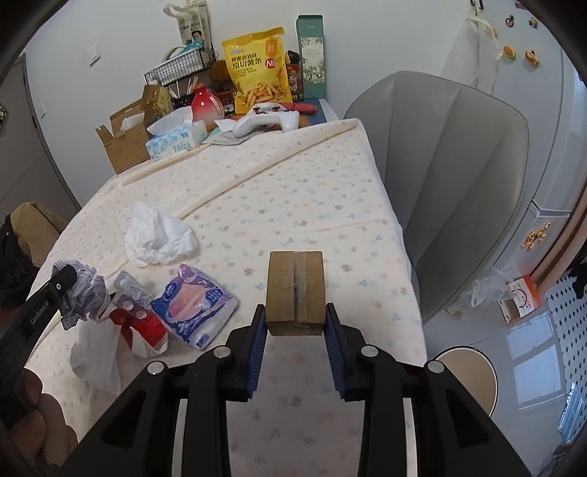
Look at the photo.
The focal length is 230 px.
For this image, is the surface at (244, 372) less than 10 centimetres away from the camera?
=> yes
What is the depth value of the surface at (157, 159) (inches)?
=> 17.8
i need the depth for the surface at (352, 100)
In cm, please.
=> 74.4
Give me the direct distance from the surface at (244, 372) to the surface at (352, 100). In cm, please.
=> 97.7
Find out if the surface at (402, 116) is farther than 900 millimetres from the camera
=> no
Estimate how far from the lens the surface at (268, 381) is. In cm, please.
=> 14.1
